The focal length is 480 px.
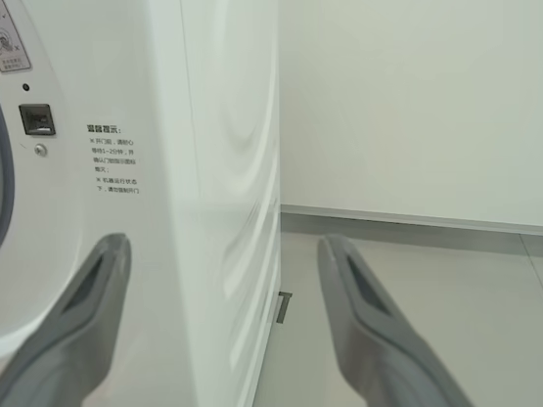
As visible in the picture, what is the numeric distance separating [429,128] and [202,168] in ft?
2.119

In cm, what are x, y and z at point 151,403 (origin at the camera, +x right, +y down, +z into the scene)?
(-10.5, 17.4, 39.5)

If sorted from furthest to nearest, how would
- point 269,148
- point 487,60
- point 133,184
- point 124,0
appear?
1. point 487,60
2. point 269,148
3. point 133,184
4. point 124,0

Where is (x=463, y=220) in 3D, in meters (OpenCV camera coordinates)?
(0.361, 0.034, 0.975)

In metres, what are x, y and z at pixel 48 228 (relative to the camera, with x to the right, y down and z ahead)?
(-0.172, 0.018, 0.348)

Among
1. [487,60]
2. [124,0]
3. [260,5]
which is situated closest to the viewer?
[124,0]

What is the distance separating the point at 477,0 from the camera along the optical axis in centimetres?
80.6

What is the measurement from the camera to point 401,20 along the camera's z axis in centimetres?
83.4

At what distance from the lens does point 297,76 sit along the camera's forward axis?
0.899 m

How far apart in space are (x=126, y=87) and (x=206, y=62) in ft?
0.317

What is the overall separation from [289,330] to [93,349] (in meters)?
0.763

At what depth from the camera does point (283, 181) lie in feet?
3.267

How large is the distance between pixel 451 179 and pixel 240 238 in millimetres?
562

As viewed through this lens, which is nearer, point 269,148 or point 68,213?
point 68,213

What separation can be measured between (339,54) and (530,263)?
0.547 metres

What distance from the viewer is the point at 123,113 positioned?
280 millimetres

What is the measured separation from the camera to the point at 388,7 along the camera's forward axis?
829 millimetres

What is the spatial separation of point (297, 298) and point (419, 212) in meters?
0.296

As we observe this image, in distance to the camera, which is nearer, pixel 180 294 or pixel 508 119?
pixel 180 294

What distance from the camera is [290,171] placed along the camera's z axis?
98.4 centimetres

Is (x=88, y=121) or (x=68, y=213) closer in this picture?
(x=88, y=121)

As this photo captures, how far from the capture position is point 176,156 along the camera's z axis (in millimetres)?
305

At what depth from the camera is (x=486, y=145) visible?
0.903m
